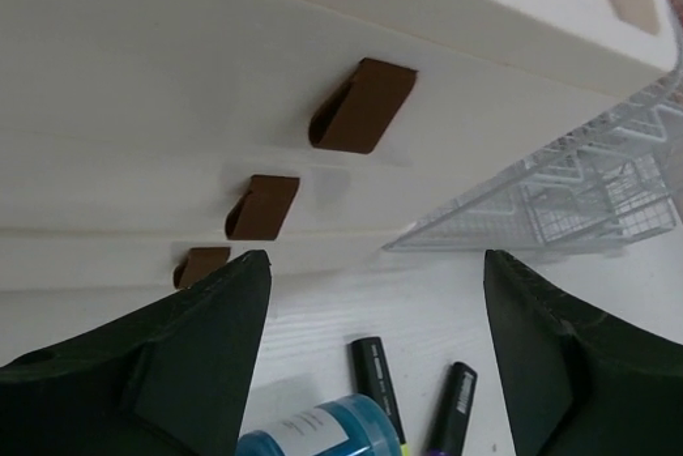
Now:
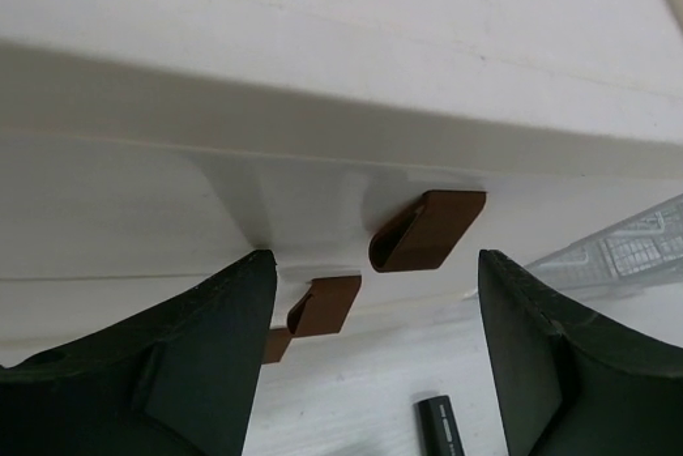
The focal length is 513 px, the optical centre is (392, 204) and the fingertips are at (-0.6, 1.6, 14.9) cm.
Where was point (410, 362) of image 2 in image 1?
[344, 305]
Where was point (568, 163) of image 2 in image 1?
[493, 42]
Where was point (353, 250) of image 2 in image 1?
[294, 133]
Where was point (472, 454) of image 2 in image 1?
[401, 392]
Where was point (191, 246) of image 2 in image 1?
[134, 108]
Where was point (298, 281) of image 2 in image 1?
[239, 176]
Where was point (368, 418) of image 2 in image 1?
[302, 354]
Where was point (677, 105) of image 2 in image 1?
[586, 10]
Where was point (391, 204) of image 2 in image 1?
[330, 71]
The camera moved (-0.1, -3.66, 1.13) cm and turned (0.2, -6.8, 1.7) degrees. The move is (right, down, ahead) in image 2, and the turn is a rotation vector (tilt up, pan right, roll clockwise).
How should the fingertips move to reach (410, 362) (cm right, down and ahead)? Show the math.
Match in image 1: (344, 305)
Lens distortion: small
Without the rotation = (344, 305) rotated by (-0.2, 6.8, -1.7) degrees = (408, 307)
Shift in y = 307 - 362 = -55 px
Pixels from centre = 307 - 204 = 103 px
Depth = (focal length * move down - pixels from centre * move ahead) / shift = (513 * (-3.66) - 103 * 1.13) / (-55) = (-1877.58 - 116.39) / (-55) = -1993.97 / (-55) = 36.3 cm
Right of the camera = (x - centre x) * depth / focal length = (410 - 392) * 36.3 / 513 = 1.3 cm
Down from the camera = (y - centre y) * depth / focal length = (362 - 204) * 36.3 / 513 = 11.2 cm
From the fingertips = (right, down, depth) - fingertips = (1.3, 11.2, 36.3) - (-0.6, 1.6, 14.9) = (1.9, 9.6, 21.4) cm
Would the fingertips close on that exact spot? no
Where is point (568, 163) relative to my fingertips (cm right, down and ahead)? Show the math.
Match in image 1: (493, 42)
Lens distortion: small
Without the rotation = (493, 42) rotated by (-0.2, 6.8, -1.7) degrees = (553, 35)
Shift in y = 35 - 163 = -128 px
Pixels from centre = 35 - 204 = -169 px
Depth = (focal length * move down - pixels from centre * move ahead) / shift = (513 * (-3.66) - (-169) * 1.13) / (-128) = (-1877.58 - (-190.97)) / (-128) = -1686.61 / (-128) = 13.2 cm
Right of the camera = (x - centre x) * depth / focal length = (568 - 392) * 13.2 / 513 = 4.5 cm
Down from the camera = (y - centre y) * depth / focal length = (163 - 204) * 13.2 / 513 = -1.1 cm
From the fingertips = (right, down, depth) - fingertips = (4.5, -1.1, 13.2) - (-0.6, 1.6, 14.9) = (5.1, -2.7, -1.7) cm
Would the fingertips close on that exact spot? no
